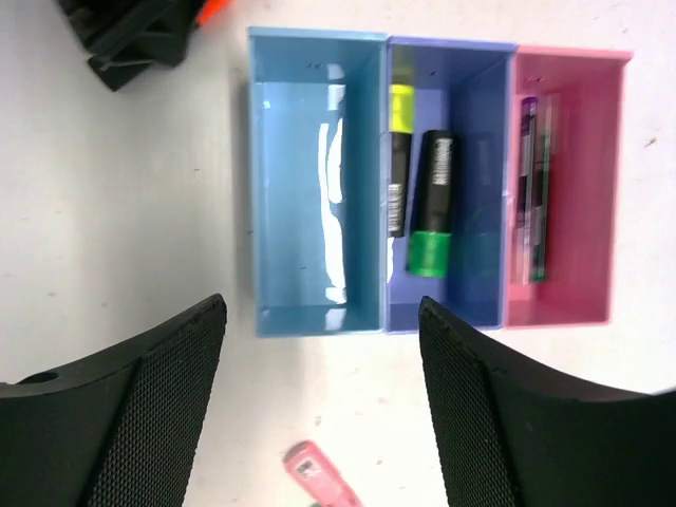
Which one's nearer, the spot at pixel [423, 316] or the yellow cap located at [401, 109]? spot at pixel [423, 316]
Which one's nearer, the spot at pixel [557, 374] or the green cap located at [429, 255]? spot at pixel [557, 374]
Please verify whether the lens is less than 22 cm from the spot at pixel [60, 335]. nope
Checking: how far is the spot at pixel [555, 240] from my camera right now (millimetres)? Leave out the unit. 309
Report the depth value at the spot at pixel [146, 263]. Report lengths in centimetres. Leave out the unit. 28.9
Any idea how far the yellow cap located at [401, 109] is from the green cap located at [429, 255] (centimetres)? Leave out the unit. 10.3
